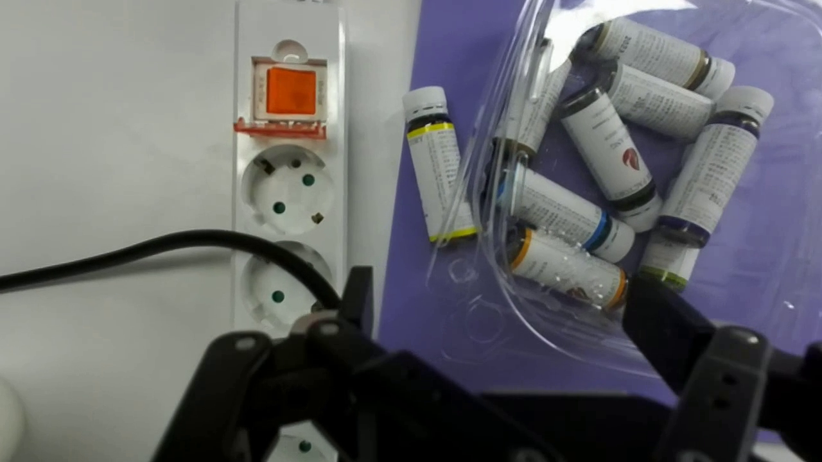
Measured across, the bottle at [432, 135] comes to 2.3cm.
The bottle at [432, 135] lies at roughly 22.7cm from the camera.
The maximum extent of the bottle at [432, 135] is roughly 7.5cm.
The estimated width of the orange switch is 2.1cm.
